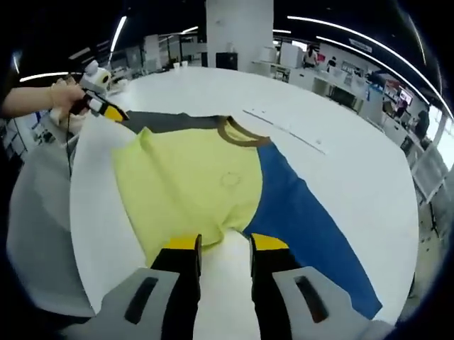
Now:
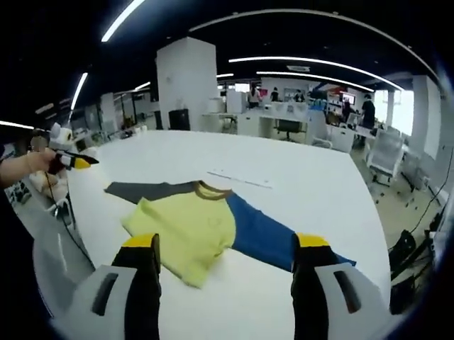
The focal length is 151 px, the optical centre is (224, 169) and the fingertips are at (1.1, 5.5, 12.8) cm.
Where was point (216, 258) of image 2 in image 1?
[211, 249]
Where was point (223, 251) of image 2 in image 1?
[224, 238]
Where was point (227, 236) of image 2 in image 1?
[241, 209]
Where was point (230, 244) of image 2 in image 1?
[245, 222]
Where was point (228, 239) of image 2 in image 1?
[243, 214]
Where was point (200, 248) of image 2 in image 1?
[192, 221]
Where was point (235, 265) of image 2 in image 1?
[240, 264]
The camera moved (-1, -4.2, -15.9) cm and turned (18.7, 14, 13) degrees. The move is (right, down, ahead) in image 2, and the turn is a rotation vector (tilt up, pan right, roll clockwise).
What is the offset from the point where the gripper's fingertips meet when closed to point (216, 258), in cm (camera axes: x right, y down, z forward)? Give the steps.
In image 1: (211, 249)
Lens distortion: too large to triangulate
Depth by eye: about 28.9 cm
Right of the camera: about -1.8 cm
Down from the camera: about 19.6 cm
From the fingertips = (right, down, depth) - fingertips = (-1.8, 19.6, 28.9) - (1.1, 5.5, 12.8) = (-2.9, 14.1, 16.1) cm
Is that point where the fingertips would close? no
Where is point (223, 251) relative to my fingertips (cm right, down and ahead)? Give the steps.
In image 1: (224, 238)
Lens distortion: too large to triangulate
Depth by eye: about 30.7 cm
Right of the camera: about -0.4 cm
Down from the camera: about 18.8 cm
From the fingertips = (right, down, depth) - fingertips = (-0.4, 18.8, 30.7) - (1.1, 5.5, 12.8) = (-1.5, 13.3, 17.9) cm
Is that point where the fingertips would close? no
